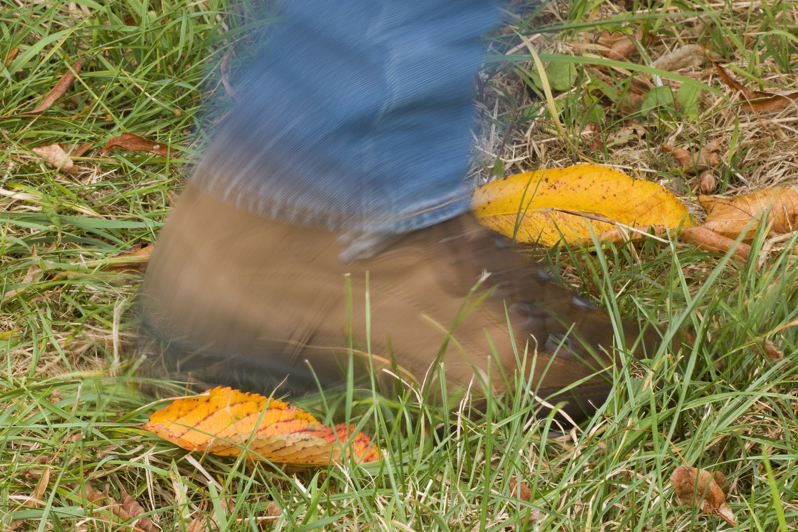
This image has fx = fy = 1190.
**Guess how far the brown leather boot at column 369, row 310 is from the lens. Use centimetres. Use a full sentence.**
The distance between the lens and the brown leather boot at column 369, row 310 is 61.4 centimetres.

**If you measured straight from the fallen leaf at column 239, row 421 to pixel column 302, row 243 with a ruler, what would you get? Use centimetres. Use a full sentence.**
The Euclidean distance from the fallen leaf at column 239, row 421 to pixel column 302, row 243 measures 10.6 centimetres.

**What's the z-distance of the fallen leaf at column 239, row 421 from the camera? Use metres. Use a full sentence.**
The camera is separated from the fallen leaf at column 239, row 421 by 0.618 metres.

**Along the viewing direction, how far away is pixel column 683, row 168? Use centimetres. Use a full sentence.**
From the viewpoint of this photo, pixel column 683, row 168 is 84.9 centimetres away.

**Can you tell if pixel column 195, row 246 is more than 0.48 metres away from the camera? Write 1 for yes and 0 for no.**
1

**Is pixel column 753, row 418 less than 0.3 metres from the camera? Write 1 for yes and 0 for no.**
0

